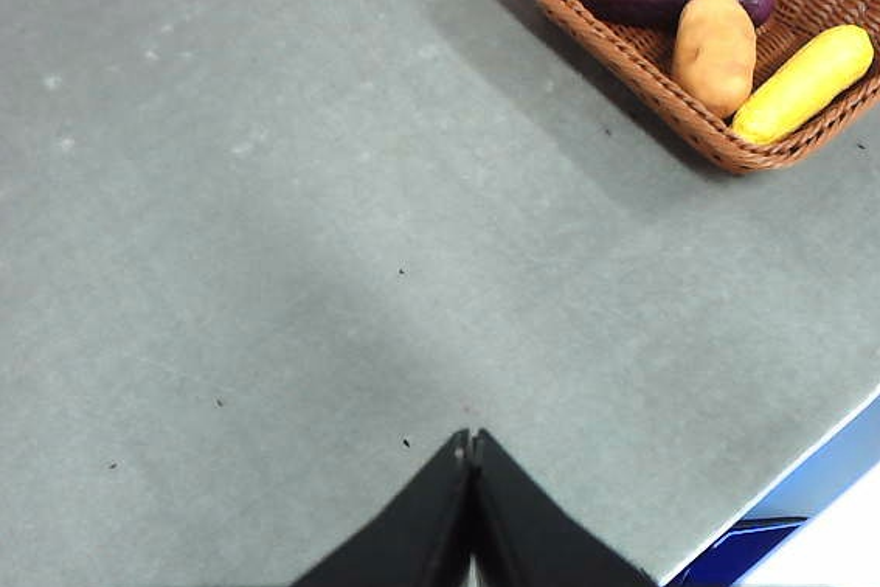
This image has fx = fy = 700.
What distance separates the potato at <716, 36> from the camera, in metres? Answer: It's 0.473m away.
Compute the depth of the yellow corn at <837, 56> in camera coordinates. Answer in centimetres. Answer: Roughly 46.1cm from the viewpoint.
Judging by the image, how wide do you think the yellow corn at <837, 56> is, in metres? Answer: Just about 0.038m.
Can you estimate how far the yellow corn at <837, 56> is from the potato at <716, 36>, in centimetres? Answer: I get 7.8cm.
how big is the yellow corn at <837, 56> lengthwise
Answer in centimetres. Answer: It comes to about 10.9cm.
